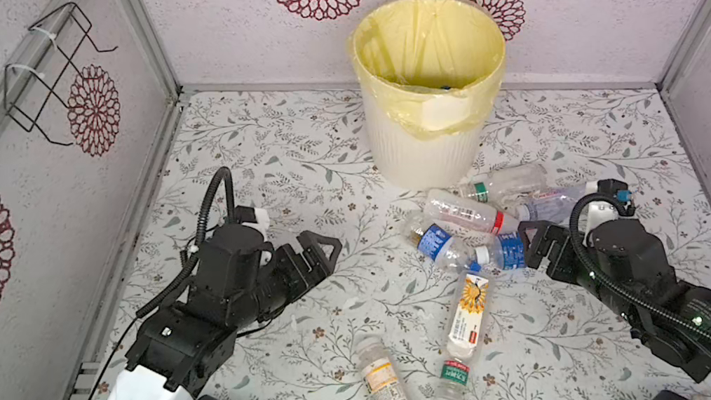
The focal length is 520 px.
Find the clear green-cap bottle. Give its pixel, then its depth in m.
(522, 177), 1.075 m
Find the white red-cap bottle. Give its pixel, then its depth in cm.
(468, 209), 96.0 cm
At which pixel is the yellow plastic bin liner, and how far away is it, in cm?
(430, 64), 107.9 cm
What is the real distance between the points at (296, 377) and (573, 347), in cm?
45.4
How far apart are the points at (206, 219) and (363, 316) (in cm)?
42.6
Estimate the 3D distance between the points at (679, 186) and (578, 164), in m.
0.20
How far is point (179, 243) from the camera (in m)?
0.98
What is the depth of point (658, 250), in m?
0.55
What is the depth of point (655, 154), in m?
1.12
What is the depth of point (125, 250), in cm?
99.6
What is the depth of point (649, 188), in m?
1.06
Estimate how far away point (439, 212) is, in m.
0.96
